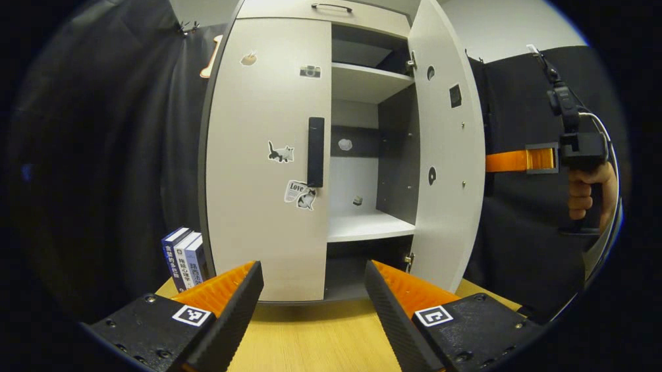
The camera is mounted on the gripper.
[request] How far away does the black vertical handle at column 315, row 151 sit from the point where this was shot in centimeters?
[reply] 37cm
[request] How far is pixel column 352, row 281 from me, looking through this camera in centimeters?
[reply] 60cm
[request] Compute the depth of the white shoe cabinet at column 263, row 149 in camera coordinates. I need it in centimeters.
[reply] 38cm
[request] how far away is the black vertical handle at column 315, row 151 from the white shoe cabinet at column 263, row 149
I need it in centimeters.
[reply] 10cm
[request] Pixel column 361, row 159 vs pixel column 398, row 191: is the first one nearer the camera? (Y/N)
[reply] N
